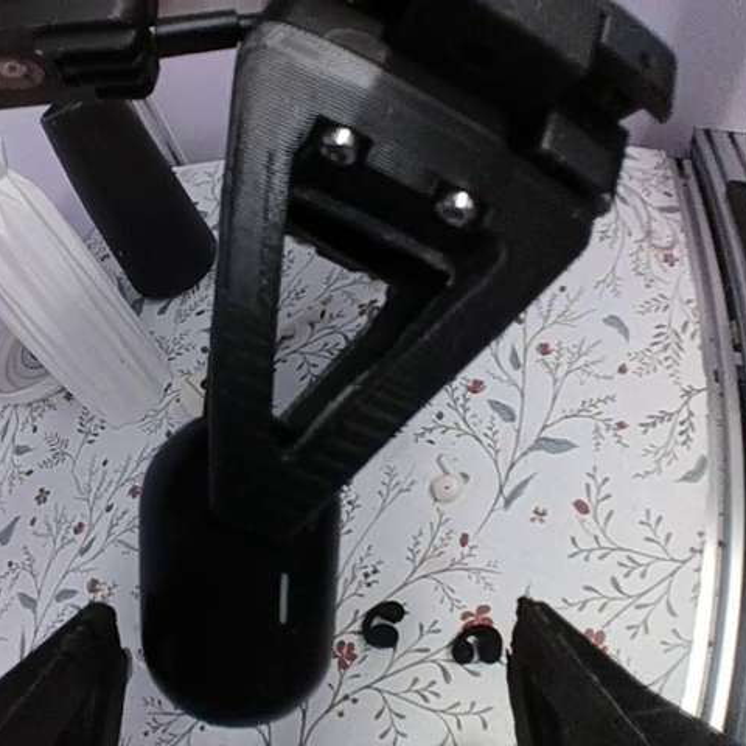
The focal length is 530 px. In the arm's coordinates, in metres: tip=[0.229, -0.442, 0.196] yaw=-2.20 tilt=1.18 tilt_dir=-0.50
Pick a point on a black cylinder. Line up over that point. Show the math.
Black cylinder: at (160, 241)
Going straight down, the gripper lands at: (316, 634)
Offset right in the image ≈ -0.185 m
Offset up in the image ≈ 0.369 m
Image right, in the arm's axes = (cos(yaw), sin(yaw)) = (cos(-2.20), sin(-2.20)) = (-0.589, -0.808)
Image up, in the arm's axes = (-sin(yaw), cos(yaw)) = (0.808, -0.589)
Move = offset right · image right + offset up · image up = -0.185 · (-0.589, -0.808) + 0.369 · (0.808, -0.589) = (0.407, -0.068) m
New position = tip + move = (0.229, -0.442) + (0.407, -0.068) = (0.636, -0.510) m
Distance to move = √(0.407² + (-0.068)²) = 0.413 m
Lined up to begin with (within 0.02 m)? 0.413 ≥ 0.02, so no
